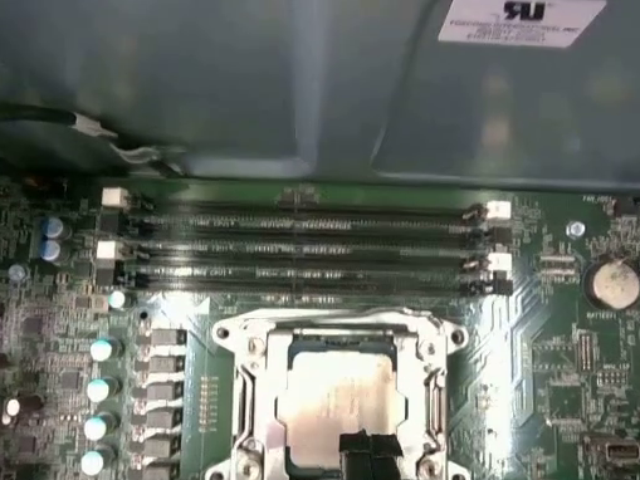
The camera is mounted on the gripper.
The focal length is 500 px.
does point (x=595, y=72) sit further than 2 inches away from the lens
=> Yes.
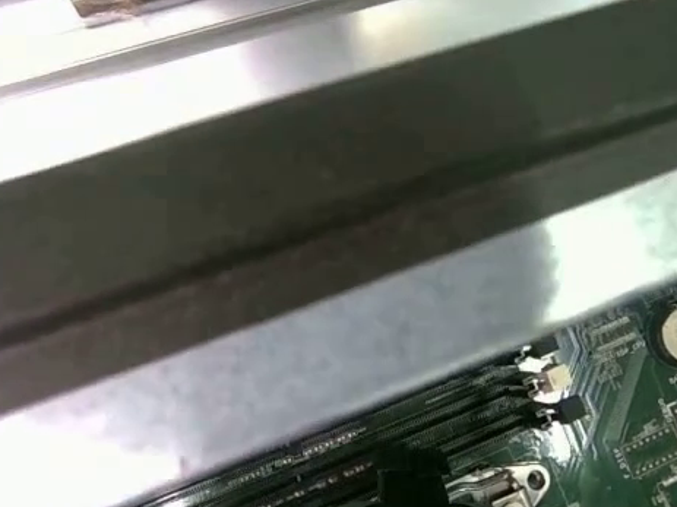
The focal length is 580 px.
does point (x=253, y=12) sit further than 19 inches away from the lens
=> No.
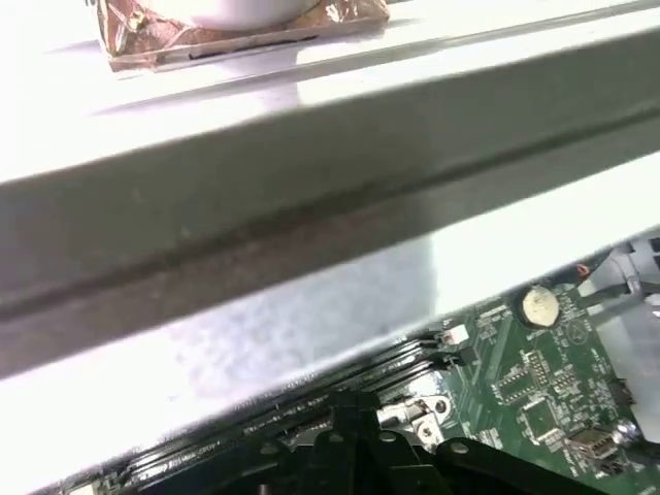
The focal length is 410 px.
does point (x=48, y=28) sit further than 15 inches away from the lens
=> No.
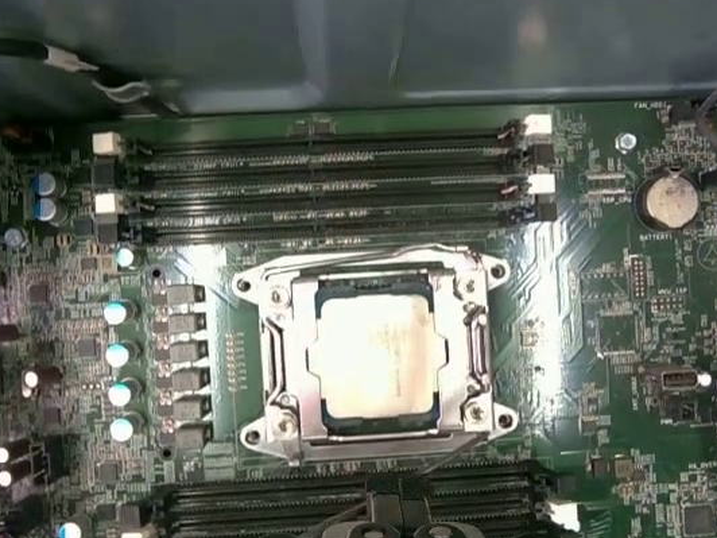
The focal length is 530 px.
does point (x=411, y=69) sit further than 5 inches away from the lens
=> Yes.
